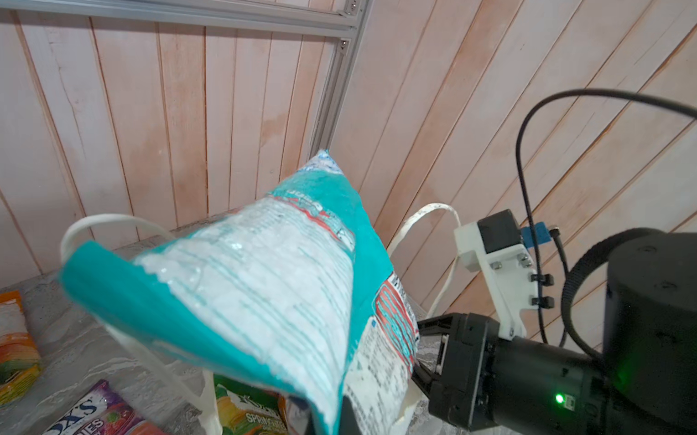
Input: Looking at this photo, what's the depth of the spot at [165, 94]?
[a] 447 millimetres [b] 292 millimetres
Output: a
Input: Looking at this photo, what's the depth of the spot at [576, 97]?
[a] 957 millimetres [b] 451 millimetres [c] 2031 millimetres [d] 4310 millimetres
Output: b
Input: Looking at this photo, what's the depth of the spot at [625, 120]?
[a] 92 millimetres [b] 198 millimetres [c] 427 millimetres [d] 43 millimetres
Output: c
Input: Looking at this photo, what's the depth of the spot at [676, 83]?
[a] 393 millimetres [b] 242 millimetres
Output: a
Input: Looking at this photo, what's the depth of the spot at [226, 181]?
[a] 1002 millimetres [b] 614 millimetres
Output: b
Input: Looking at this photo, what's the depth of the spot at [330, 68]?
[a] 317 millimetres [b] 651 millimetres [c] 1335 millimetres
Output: b
